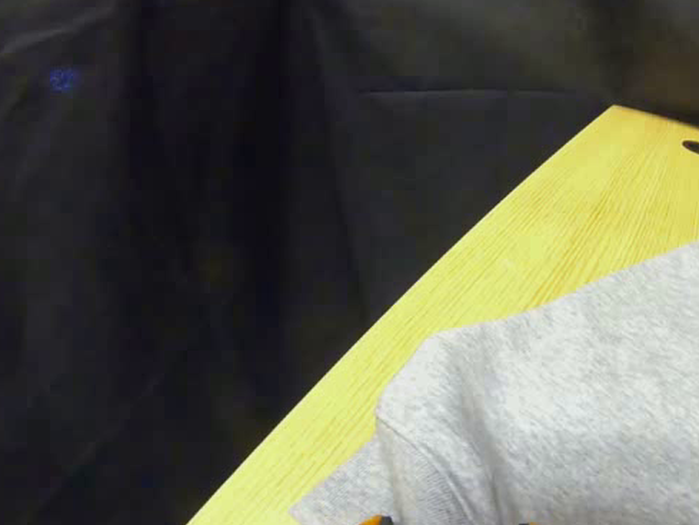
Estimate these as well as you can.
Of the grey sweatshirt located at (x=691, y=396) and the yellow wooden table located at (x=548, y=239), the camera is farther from the yellow wooden table.
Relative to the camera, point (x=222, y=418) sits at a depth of 52 cm.
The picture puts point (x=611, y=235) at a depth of 26 cm.
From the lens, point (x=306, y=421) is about 18 cm away.
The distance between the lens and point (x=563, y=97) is 53 cm.
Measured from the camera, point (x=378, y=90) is 59 cm away.
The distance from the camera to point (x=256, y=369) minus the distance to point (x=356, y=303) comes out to -19 cm.
